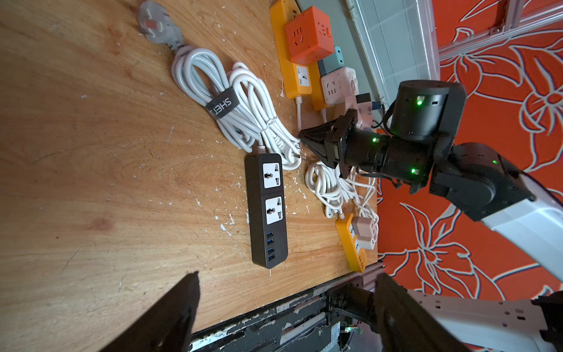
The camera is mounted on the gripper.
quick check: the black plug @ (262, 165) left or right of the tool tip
left
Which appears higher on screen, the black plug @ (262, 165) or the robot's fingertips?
the black plug @ (262, 165)
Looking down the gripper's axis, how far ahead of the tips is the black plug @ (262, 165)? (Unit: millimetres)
roughly 195 millimetres
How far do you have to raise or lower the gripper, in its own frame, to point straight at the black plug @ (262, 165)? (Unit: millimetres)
down: 34 millimetres
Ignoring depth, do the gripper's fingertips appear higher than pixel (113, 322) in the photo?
yes
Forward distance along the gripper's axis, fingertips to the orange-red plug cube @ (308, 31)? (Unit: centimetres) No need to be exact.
roughly 32 centimetres
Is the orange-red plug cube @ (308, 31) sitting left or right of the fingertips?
right
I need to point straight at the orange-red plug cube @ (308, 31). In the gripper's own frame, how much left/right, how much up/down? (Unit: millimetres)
right: 38 millimetres, up: 133 millimetres
